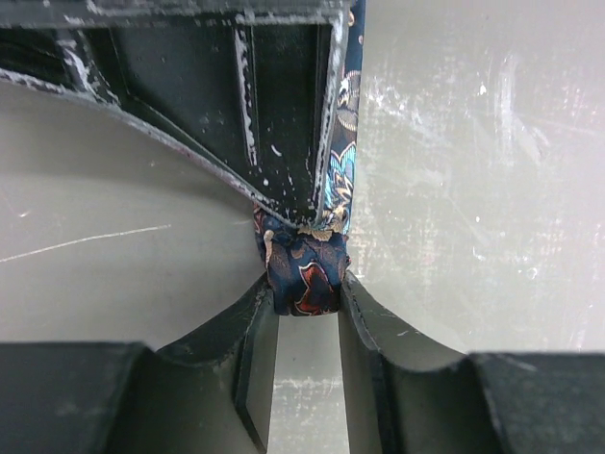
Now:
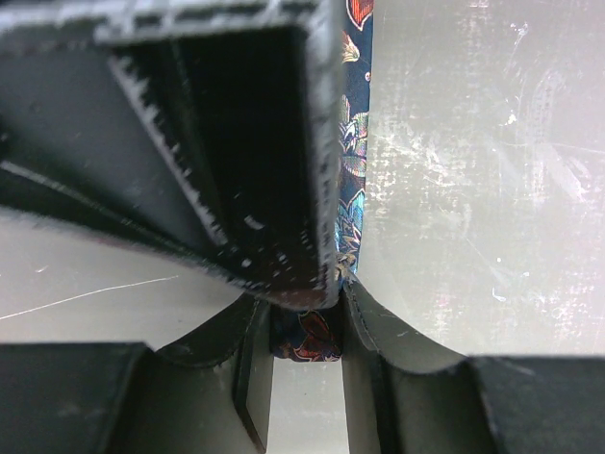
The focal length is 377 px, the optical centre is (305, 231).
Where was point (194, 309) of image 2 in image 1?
[185, 262]
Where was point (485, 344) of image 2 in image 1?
[468, 305]
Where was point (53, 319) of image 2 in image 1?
[29, 271]
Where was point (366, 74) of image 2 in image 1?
[360, 37]
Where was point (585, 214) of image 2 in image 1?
[548, 178]
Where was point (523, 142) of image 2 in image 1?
[493, 111]
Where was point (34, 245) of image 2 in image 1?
[21, 187]
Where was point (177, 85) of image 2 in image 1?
moved
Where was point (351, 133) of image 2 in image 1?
[345, 89]
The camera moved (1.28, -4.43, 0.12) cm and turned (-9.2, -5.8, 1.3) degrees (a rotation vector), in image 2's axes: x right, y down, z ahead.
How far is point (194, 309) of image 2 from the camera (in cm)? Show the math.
Same point in image 1: (185, 262)
Lens distortion: small
Without the rotation = (185, 262) rotated by (9.2, 5.8, -1.3) degrees = (226, 203)
Parallax in y = 203 - 309 = -106 px
Pixels from centre = 203 - 231 = -28 px
Depth = (focal length * move down - pixels from centre * move ahead) / parallax = (377 * (-4.43) - (-28) * 0.12) / (-106) = (-1670.11 - (-3.36)) / (-106) = -1666.75 / (-106) = 15.7 cm
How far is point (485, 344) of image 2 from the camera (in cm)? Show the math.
Same point in image 1: (468, 305)
Lens distortion: small
Without the rotation = (468, 305) rotated by (9.2, 5.8, -1.3) degrees = (513, 241)
Parallax in y = 241 - 344 = -103 px
Pixels from centre = 241 - 231 = 10 px
Depth = (focal length * move down - pixels from centre * move ahead) / parallax = (377 * (-4.43) - 10 * 0.12) / (-103) = (-1670.11 - 1.2) / (-103) = -1671.31 / (-103) = 16.2 cm
